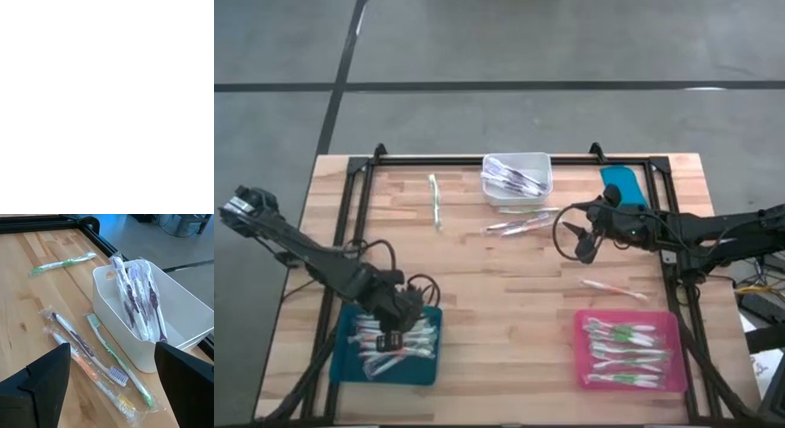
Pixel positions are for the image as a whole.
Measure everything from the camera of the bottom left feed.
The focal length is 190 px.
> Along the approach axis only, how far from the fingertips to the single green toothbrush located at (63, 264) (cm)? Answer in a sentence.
The along-axis distance from the fingertips to the single green toothbrush located at (63, 264) works out to 40.0 centimetres.
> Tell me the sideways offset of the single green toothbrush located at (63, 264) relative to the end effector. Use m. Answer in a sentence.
The lateral move that lines the hand up with the single green toothbrush located at (63, 264) is 0.099 metres to the left.
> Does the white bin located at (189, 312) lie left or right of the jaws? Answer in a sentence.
To bring the tool in line with the white bin located at (189, 312), nudge it right.
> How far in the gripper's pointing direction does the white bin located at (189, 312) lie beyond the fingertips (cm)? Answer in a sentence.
Projected onto the approach axis, the distance from the fingertips to the white bin located at (189, 312) comes to 22.5 centimetres.
